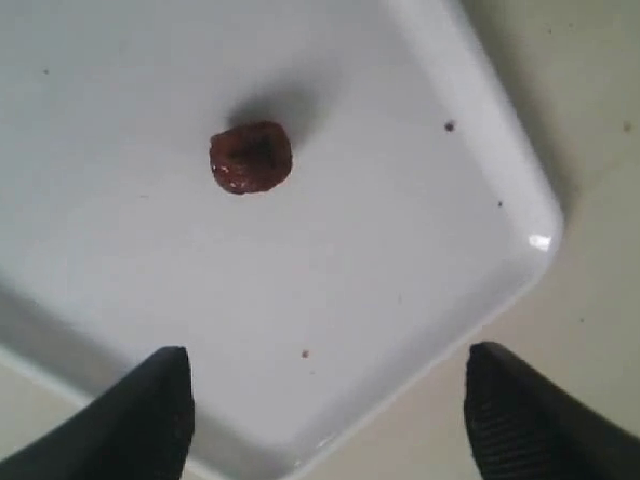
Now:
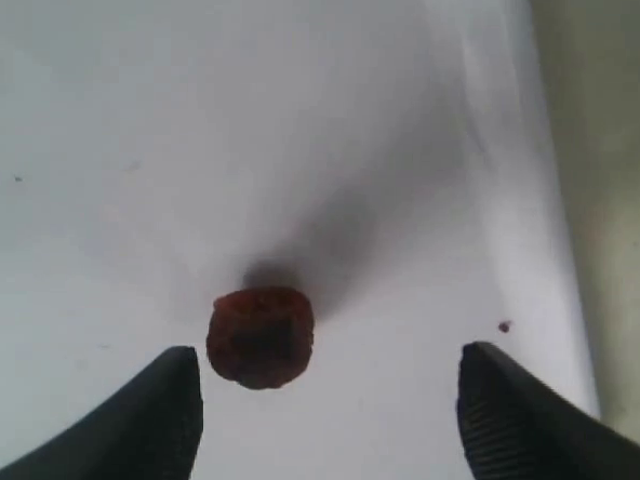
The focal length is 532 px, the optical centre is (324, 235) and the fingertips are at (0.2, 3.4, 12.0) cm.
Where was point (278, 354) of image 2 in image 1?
[265, 161]
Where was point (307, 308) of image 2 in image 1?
[282, 132]
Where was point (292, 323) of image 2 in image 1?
[271, 138]
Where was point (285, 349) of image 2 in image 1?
[270, 156]
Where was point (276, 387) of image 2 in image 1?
[266, 191]
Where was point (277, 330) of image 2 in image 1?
[260, 143]
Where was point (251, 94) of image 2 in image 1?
out of view
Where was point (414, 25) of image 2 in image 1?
out of view
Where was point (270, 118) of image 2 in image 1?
out of view
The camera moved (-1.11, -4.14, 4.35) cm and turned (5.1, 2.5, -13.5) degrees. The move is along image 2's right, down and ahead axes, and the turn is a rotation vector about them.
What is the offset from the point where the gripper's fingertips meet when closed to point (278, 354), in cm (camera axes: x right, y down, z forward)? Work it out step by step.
In image 1: (265, 161)
Lens distortion: small
Corrected for the turn = (265, 161) rotated by (-5.1, -2.5, 13.5) degrees = (256, 194)
Shift in y = 194 - 354 = -160 px
Pixels from centre = 194 - 235 = -41 px
Depth = (focal length * move down - pixels from centre * move ahead) / shift = (532 * (-4.14) - (-41) * 4.35) / (-160) = (-2202.48 - (-178.35)) / (-160) = -2024.13 / (-160) = 12.7 cm
Right of the camera = (x - centre x) * depth / focal length = (278 - 324) * 12.7 / 532 = -1.1 cm
Down from the camera = (y - centre y) * depth / focal length = (354 - 235) * 12.7 / 532 = 2.8 cm
Offset = (right, down, depth) - fingertips = (-1.1, 2.8, 12.7) - (0.2, 3.4, 12.0) = (-1.3, -0.6, 0.7) cm
Between the fingers? maybe
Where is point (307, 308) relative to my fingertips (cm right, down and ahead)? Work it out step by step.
In image 1: (282, 132)
Lens distortion: small
Corrected for the turn = (282, 132) rotated by (-5.1, -2.5, 13.5) degrees = (279, 170)
Shift in y = 170 - 308 = -138 px
Pixels from centre = 170 - 235 = -65 px
Depth = (focal length * move down - pixels from centre * move ahead) / shift = (532 * (-4.14) - (-65) * 4.35) / (-138) = (-2202.48 - (-282.75)) / (-138) = -1919.73 / (-138) = 13.9 cm
Right of the camera = (x - centre x) * depth / focal length = (307 - 324) * 13.9 / 532 = -0.4 cm
Down from the camera = (y - centre y) * depth / focal length = (308 - 235) * 13.9 / 532 = 1.9 cm
Offset = (right, down, depth) - fingertips = (-0.4, 1.9, 13.9) - (0.2, 3.4, 12.0) = (-0.6, -1.5, 1.9) cm
Between the fingers? no
